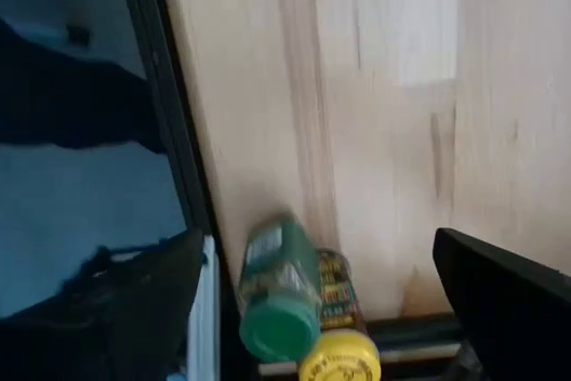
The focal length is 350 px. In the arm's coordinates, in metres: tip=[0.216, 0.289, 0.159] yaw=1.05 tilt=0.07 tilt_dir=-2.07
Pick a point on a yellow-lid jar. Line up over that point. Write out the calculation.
Yellow-lid jar: pixel (343, 357)
Where the gripper would land: (317, 133)
Offset right in the image ~ 0.018 m
Offset up in the image ~ -0.110 m
Image right, in the arm's axes = (cos(yaw), sin(yaw)) = (cos(1.05), sin(1.05)) = (0.498, 0.867)
Image up, in the arm's axes = (-sin(yaw), cos(yaw)) = (-0.867, 0.498)
Move = offset right * image right + offset up * image up = 0.018 * (0.498, 0.867) + (-0.110) * (-0.867, 0.498) = (0.104, -0.039) m
Goal = tip + move = (0.216, 0.289) + (0.104, -0.039) = (0.320, 0.250) m
Distance to move = sqrt(0.104**2 + (-0.039)**2) = 0.111 m
Lined up already (within 0.02 m)? 0.111 >= 0.02, so no
